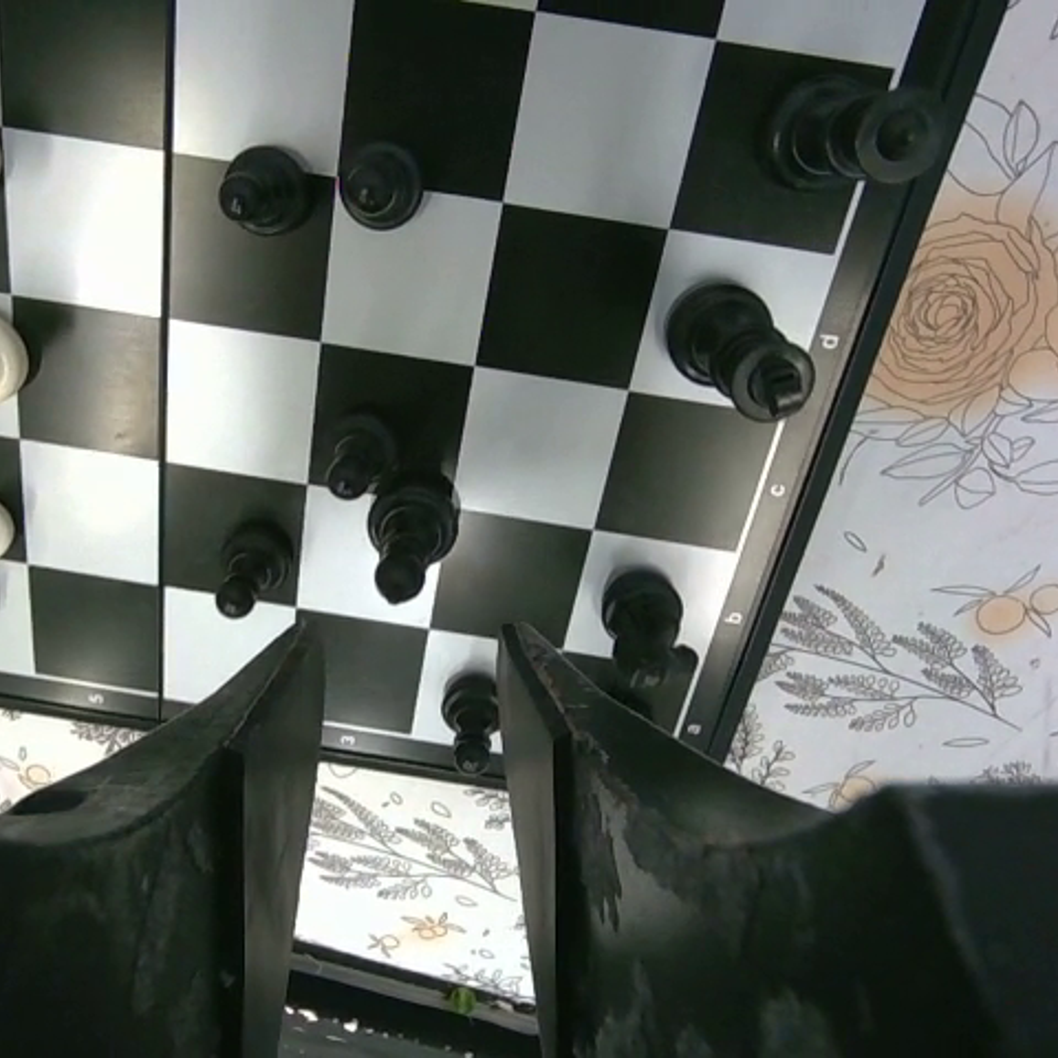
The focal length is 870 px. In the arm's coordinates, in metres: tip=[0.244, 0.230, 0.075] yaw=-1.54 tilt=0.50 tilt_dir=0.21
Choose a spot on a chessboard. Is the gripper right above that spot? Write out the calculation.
Chessboard: pixel (585, 133)
Spot straight below the gripper: (413, 611)
Error right in the image ≈ 0.030 m
Error up in the image ≈ 0.084 m
Image right, in the arm's axes = (cos(yaw), sin(yaw)) = (cos(-1.54), sin(-1.54)) = (0.031, -1.000)
Image up, in the arm's axes = (-sin(yaw), cos(yaw)) = (1.000, 0.031)
Move = error right * image right + error up * image up = 0.030 * (0.031, -1.000) + 0.084 * (1.000, 0.031) = (0.085, -0.027) m
New position = tip + move = (0.244, 0.230) + (0.085, -0.027) = (0.329, 0.203) m
Length of the move = sqrt(0.085^2 + (-0.027)^2) = 0.089 m
Lined up (within 0.02 m)? 0.089 >= 0.02, so no
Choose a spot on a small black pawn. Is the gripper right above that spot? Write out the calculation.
Small black pawn: pixel (256, 556)
Spot straight below the gripper: (413, 611)
Error right in the image ≈ -0.037 m
Error up in the image ≈ 0.000 m
Image right, in the arm's axes = (cos(yaw), sin(yaw)) = (cos(-1.54), sin(-1.54)) = (0.031, -1.000)
Image up, in the arm's axes = (-sin(yaw), cos(yaw)) = (1.000, 0.031)
Move = error right * image right + error up * image up = -0.037 * (0.031, -1.000) + 0.000 * (1.000, 0.031) = (-0.001, 0.037) m
New position = tip + move = (0.244, 0.230) + (-0.001, 0.037) = (0.243, 0.267) m
Length of the move = sqrt((-0.001)^2 + 0.037^2) = 0.037 m
Lined up (within 0.02 m)? 0.037 >= 0.02, so no
